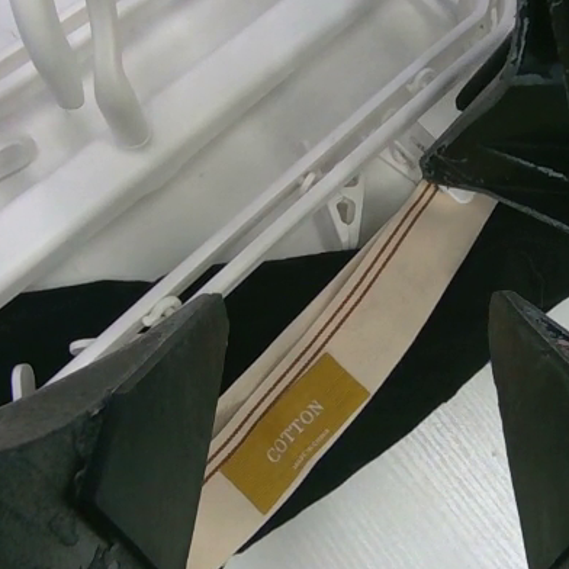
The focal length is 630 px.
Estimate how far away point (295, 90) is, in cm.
29.3
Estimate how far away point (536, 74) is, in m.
0.178
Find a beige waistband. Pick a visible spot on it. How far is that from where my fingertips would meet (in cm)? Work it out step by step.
Where the fingertips would meet: at (357, 307), depth ~ 14.9 cm
Beige waistband: at (379, 299), depth ~ 24.5 cm
Ahead = object depth - fingertip depth = 24.5 - 14.9 = 9.6 cm
Right of the fingertips ~ 0.7 cm
Down from the fingertips ~ 0.9 cm
Straight-line distance = sqrt(ahead**2 + right**2 + down**2) = sqrt(9.6**2 + 0.7**2 + 0.9**2) = 9.7 cm
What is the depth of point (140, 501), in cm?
9.0
